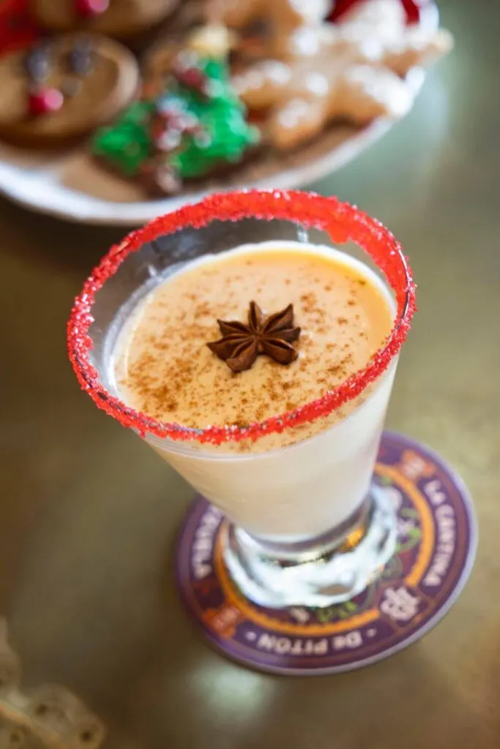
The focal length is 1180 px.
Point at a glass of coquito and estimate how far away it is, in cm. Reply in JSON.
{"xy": [260, 377], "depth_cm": 32.8}
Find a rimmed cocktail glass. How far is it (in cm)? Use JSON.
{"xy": [245, 467], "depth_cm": 32.0}
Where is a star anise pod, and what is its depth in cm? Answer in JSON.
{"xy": [257, 339], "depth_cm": 32.8}
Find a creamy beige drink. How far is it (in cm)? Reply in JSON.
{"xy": [269, 387], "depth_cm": 32.5}
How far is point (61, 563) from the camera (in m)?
0.41
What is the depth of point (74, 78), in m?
0.57
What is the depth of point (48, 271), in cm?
49.9
